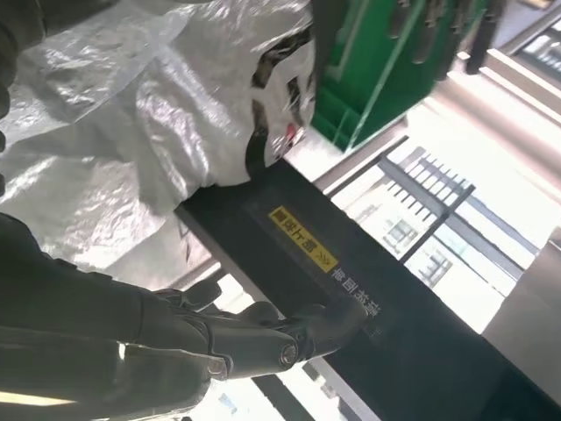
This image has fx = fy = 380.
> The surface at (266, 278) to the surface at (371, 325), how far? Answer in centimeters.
11.5 cm
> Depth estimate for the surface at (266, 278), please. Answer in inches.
15.2 in
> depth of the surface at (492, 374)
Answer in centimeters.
37.8 cm
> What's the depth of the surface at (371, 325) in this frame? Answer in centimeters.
38.1 cm
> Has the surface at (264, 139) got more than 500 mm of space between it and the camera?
no
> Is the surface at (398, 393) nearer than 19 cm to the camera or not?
no
